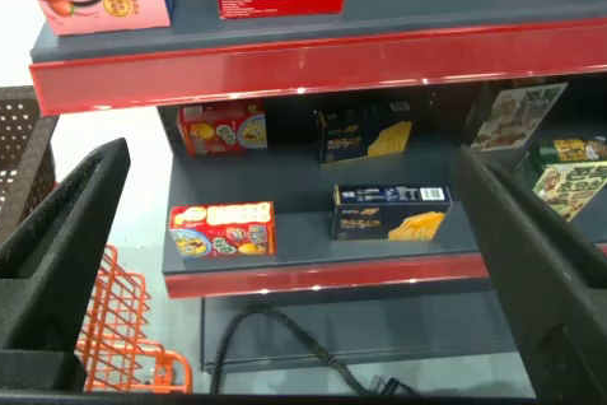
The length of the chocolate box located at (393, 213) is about 15.7 centimeters.
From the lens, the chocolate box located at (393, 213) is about 58.9 centimeters away.
